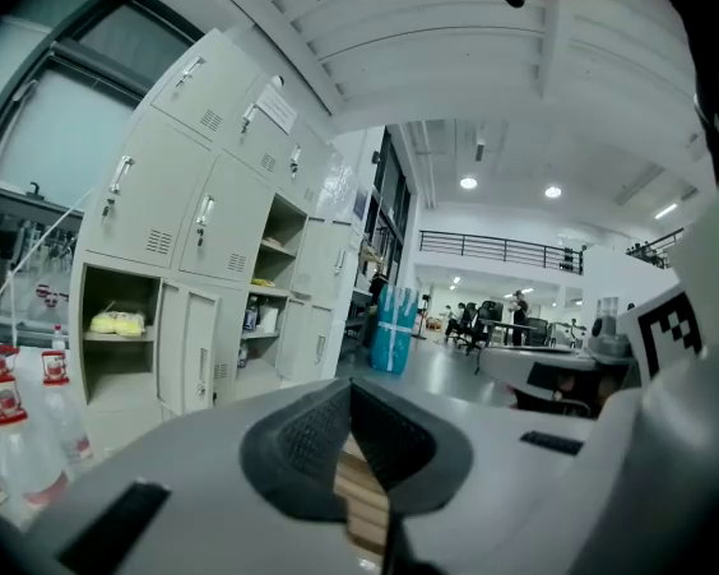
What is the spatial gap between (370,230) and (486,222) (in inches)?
197.81

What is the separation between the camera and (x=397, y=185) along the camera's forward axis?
4.802m

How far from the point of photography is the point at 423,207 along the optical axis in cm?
675.3

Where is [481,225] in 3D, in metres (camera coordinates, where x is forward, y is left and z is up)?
(6.018, -4.300, 2.171)

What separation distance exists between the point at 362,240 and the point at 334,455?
8.854ft

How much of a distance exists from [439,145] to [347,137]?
12.638 feet

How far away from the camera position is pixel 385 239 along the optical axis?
14.629 feet

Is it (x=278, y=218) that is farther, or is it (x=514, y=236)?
(x=514, y=236)

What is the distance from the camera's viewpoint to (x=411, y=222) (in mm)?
5971

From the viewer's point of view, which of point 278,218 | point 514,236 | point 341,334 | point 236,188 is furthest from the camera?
point 514,236

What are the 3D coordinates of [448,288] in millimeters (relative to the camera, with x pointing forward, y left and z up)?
(6295, -3029, -49)

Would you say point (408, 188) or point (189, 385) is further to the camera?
point (408, 188)

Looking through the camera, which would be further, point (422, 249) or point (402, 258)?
point (422, 249)

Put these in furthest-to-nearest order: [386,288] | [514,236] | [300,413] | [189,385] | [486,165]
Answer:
1. [514,236]
2. [486,165]
3. [386,288]
4. [189,385]
5. [300,413]

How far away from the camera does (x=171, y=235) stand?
1.363 feet

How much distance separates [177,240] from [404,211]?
6.028 metres

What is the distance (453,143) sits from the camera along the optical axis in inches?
157.83

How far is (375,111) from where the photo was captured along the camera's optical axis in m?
1.355

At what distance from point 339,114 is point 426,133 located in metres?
3.485

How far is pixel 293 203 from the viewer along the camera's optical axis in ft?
2.820

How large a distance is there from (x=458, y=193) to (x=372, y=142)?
195.28 inches

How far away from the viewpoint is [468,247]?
612.7 cm

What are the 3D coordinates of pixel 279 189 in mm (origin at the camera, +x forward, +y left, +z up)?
(764, 354, 444)
